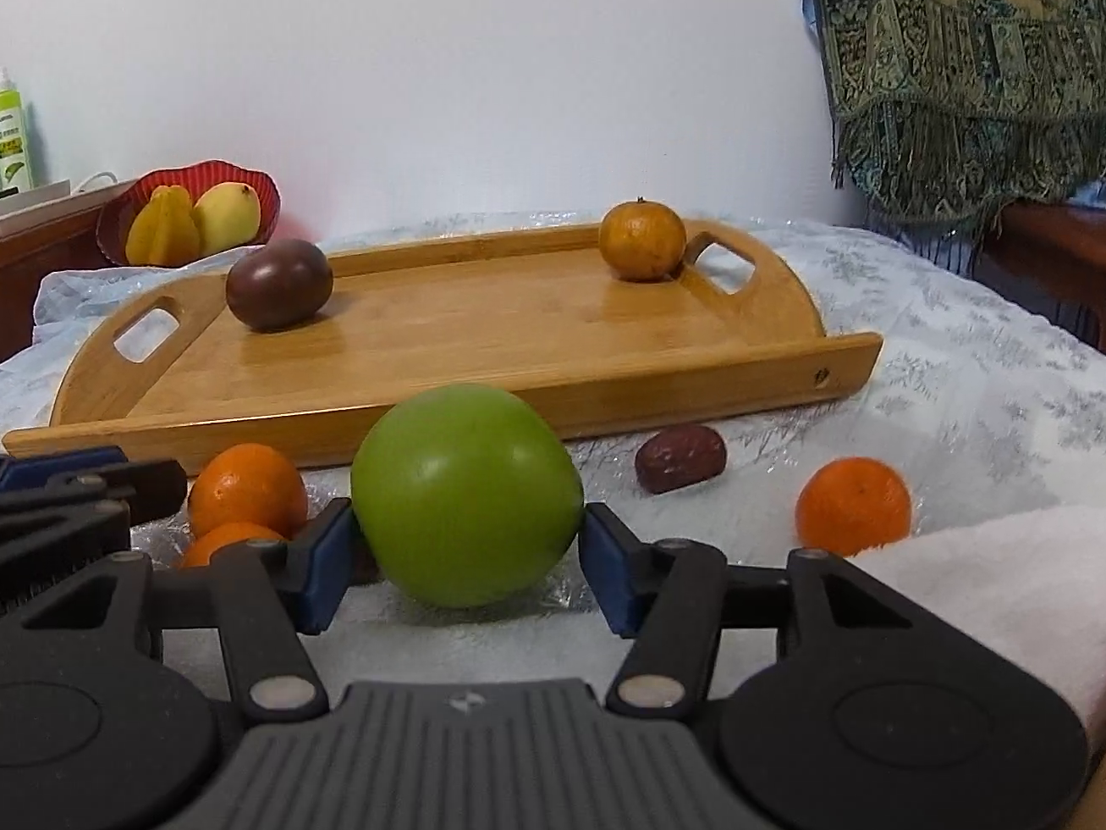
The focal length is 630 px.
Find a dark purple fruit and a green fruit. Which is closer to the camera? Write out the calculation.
Dark purple fruit: at (277, 284), depth ≈ 34.9 cm
Green fruit: at (465, 490), depth ≈ 11.9 cm
Comparison: 11.9 < 34.9
Answer: green fruit
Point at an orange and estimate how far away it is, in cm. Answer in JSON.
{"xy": [855, 501], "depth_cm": 15.0}
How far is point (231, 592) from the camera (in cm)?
8.0
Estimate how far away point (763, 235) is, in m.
0.524
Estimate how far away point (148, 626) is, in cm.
7.4
